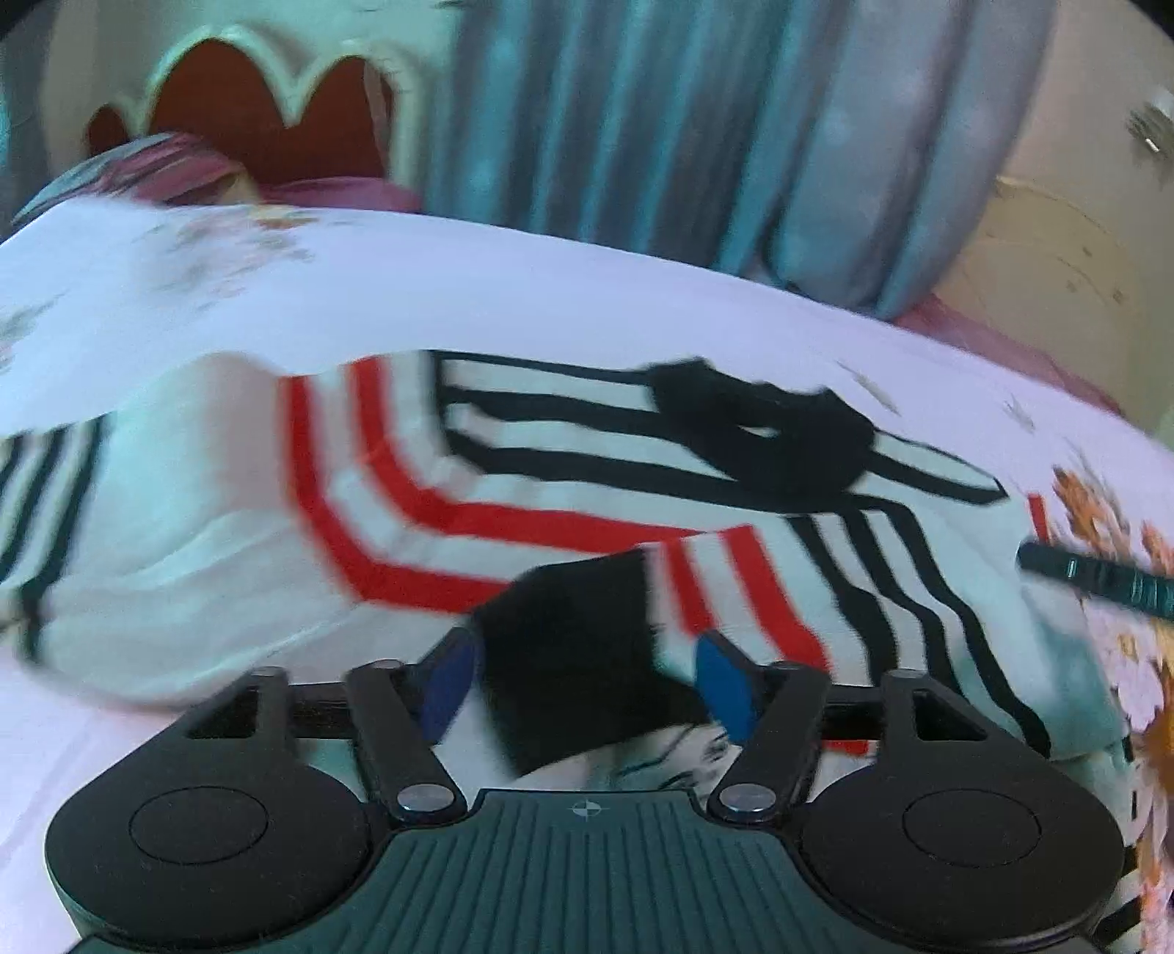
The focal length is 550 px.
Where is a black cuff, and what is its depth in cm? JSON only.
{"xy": [580, 661], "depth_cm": 17.4}
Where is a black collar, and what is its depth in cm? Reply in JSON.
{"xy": [763, 434], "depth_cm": 29.3}
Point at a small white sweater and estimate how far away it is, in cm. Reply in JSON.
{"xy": [220, 558], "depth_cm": 17.2}
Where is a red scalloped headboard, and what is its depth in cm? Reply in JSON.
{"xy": [242, 103], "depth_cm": 103.4}
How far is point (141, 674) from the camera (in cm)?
13.9
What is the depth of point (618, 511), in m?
0.235
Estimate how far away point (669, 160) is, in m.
1.173
